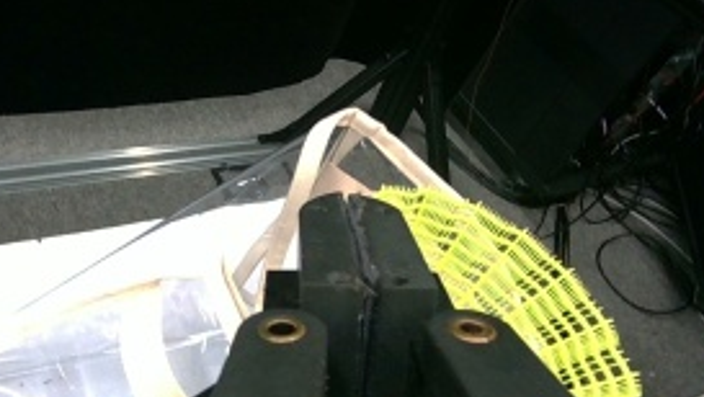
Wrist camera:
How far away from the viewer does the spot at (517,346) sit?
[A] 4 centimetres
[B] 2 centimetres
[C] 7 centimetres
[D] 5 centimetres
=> C
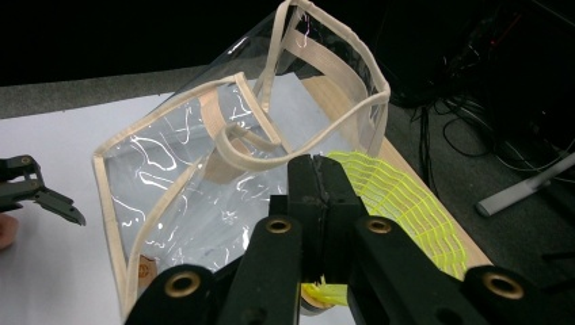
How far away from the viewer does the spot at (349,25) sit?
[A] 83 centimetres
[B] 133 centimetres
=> B
